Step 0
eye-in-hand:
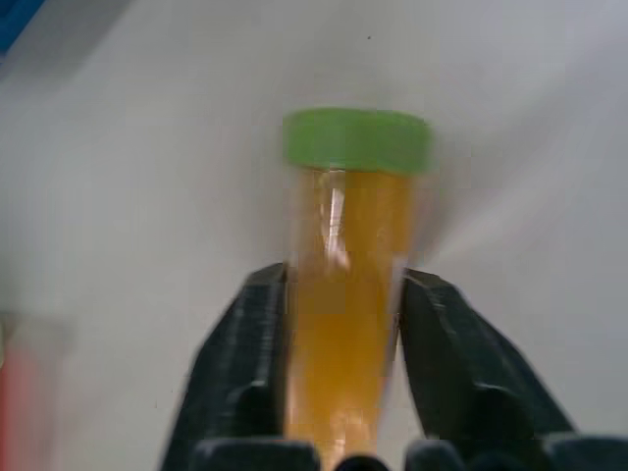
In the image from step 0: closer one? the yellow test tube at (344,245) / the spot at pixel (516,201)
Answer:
The yellow test tube at (344,245) sits closer.
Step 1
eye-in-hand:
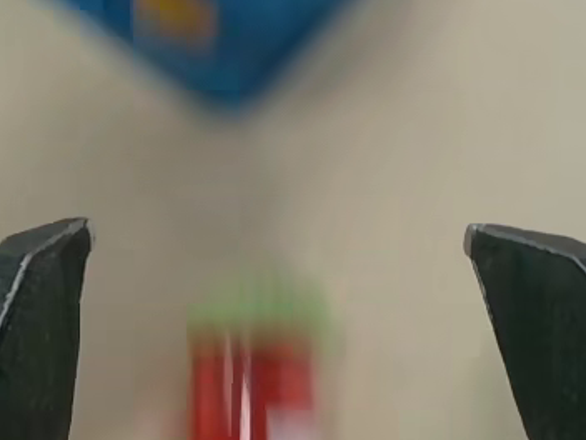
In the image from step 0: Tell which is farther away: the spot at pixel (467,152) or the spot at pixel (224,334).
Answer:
The spot at pixel (467,152) is the more distant one.
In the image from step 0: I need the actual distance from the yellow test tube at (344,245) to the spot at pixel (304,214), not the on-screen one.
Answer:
They're about 0.012 m apart.
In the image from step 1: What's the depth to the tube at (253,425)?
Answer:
About 0.148 m from the camera.
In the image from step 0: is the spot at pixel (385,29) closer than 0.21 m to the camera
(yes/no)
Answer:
Yes.
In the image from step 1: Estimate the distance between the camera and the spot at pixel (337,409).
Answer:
Roughly 0.163 m from the viewpoint.
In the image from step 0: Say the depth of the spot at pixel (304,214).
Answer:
Roughly 0.090 m.
